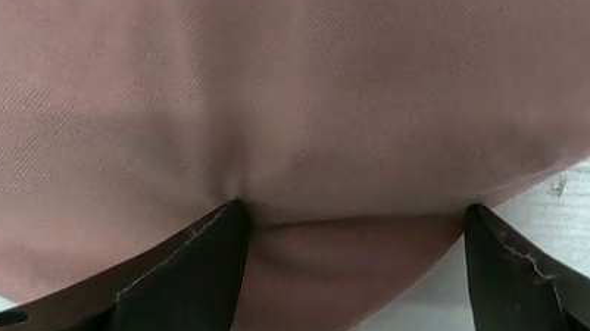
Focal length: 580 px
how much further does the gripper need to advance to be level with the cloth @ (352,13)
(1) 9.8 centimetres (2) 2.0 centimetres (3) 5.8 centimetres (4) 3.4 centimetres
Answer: (2)
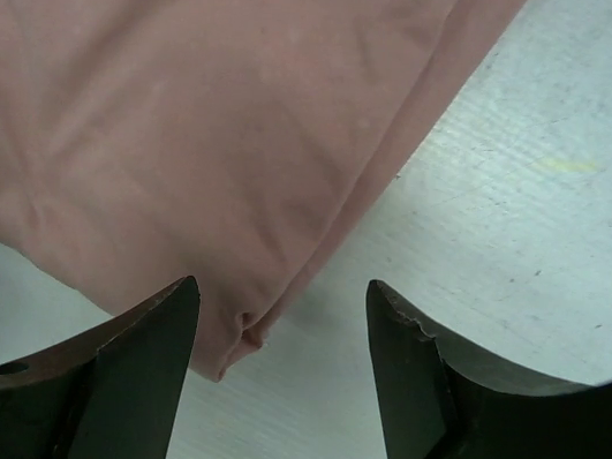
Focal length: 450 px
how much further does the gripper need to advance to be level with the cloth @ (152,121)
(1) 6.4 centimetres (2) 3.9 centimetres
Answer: (1)
